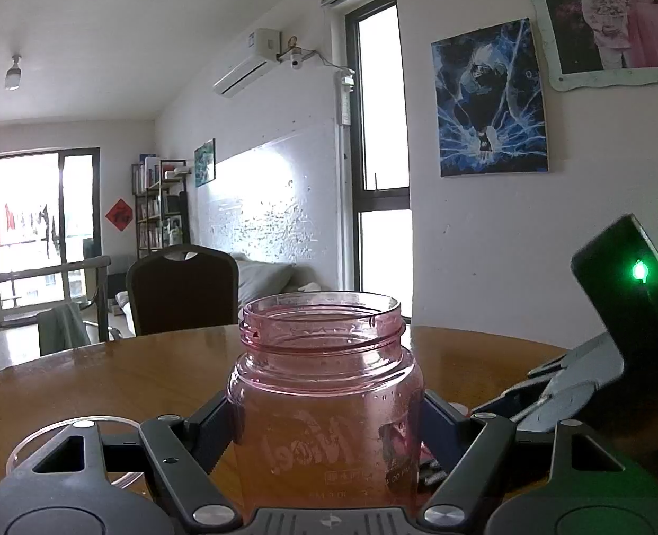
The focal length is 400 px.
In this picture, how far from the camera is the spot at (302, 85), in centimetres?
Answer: approx. 233.2 cm
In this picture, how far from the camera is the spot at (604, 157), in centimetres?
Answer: approx. 102.9 cm
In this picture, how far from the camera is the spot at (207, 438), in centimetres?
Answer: approx. 10.5 cm
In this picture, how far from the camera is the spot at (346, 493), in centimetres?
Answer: approx. 10.1 cm
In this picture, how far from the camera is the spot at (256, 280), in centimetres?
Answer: approx. 256.8 cm
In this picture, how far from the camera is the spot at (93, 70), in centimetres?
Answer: approx. 291.8 cm
